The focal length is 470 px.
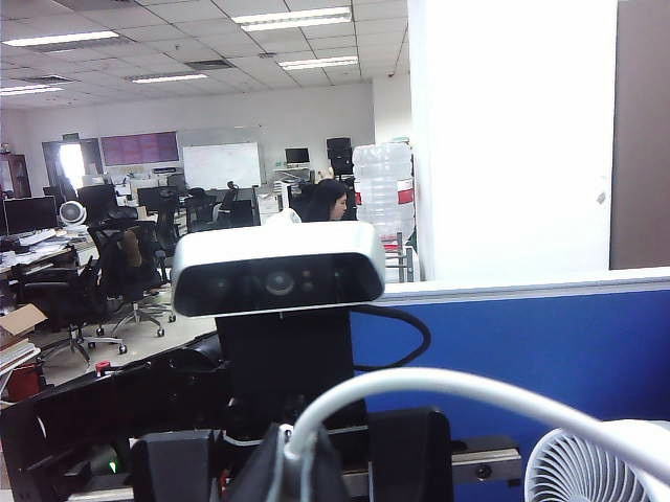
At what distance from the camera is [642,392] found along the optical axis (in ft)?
2.17

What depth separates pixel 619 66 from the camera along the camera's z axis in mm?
1741

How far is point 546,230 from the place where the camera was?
1.79 meters

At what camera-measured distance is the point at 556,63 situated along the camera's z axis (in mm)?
1717

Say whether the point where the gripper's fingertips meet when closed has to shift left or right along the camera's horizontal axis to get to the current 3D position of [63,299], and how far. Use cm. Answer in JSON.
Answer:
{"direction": "left", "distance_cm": 191.0}

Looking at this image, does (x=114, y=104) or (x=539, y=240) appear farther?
(x=114, y=104)

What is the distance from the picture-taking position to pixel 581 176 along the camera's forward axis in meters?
1.76

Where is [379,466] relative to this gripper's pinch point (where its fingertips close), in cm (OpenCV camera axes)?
(2.2, 3.7, 6.7)

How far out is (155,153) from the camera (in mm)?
5862

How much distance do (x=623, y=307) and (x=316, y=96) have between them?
5563 mm

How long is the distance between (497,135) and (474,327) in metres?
1.28

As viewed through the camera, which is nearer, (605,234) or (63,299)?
(605,234)

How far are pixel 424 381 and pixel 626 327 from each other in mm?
671

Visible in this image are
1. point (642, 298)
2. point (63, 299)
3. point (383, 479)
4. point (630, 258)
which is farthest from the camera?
point (63, 299)

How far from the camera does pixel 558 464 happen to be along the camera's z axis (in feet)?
1.84

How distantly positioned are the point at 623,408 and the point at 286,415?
2.118 ft

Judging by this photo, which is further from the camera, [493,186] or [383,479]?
[493,186]

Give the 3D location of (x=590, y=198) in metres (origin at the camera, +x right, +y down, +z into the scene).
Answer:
(0.924, -0.190, 1.771)

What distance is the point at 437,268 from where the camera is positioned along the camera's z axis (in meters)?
1.83

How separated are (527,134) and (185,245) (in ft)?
5.87

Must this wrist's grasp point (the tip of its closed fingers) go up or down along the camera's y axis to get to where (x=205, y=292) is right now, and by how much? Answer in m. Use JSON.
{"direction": "up", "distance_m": 0.022}

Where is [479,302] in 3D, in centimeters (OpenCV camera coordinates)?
(18.9, 7.3, 64.9)

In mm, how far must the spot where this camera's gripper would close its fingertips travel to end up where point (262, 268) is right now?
81

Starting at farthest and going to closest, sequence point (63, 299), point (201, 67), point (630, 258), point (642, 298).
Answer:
point (201, 67)
point (63, 299)
point (630, 258)
point (642, 298)

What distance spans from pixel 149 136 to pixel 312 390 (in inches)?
247.72

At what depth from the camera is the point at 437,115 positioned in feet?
5.78

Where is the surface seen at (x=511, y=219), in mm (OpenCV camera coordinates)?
(638, -114, 1789)
